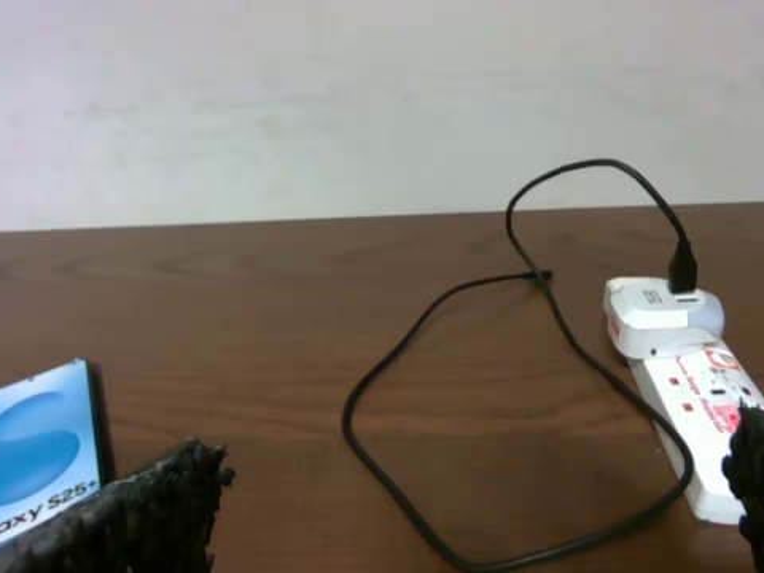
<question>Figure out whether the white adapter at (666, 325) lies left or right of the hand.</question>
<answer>That's right.</answer>
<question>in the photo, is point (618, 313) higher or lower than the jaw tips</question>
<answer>Point (618, 313) is higher in the photo.</answer>
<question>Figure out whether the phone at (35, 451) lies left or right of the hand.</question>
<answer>That's left.</answer>
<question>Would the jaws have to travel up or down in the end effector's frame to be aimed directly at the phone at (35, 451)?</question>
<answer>It's down in the gripper's frame.</answer>
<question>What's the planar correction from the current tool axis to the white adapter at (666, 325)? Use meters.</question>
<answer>It's 0.132 m right and 0.087 m down.</answer>
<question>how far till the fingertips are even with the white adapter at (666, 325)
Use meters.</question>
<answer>That'd be 0.213 m.</answer>
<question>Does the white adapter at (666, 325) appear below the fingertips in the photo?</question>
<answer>No.</answer>
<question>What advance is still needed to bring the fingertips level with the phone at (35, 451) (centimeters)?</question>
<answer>Roughly 17.2 cm ahead of the tips.</answer>
